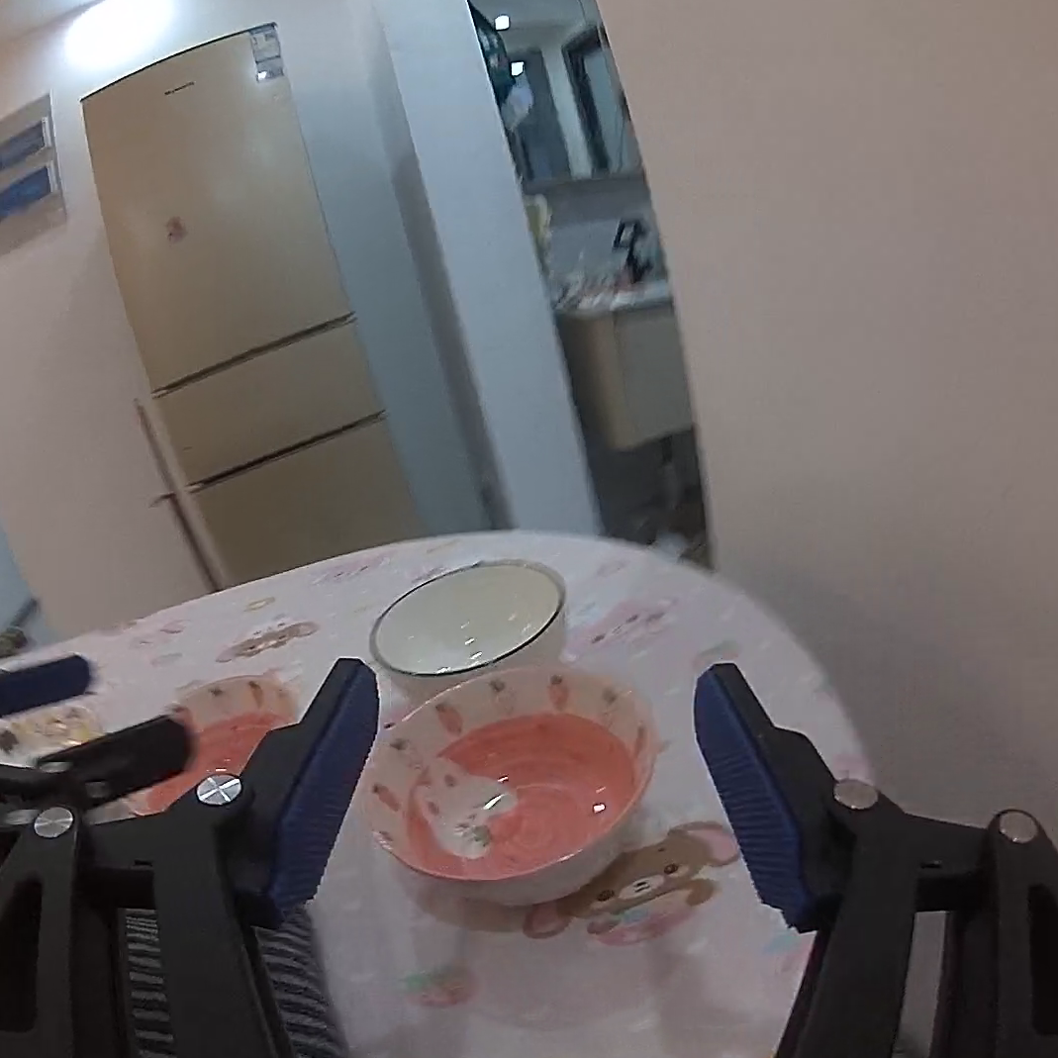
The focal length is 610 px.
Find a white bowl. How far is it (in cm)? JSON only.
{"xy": [480, 618], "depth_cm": 39.0}
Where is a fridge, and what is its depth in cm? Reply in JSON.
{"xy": [271, 443], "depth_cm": 132.9}
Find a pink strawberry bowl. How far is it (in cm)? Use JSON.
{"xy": [508, 787], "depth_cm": 28.3}
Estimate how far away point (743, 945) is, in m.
0.189
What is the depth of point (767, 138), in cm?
35.6
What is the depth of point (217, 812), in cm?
6.7
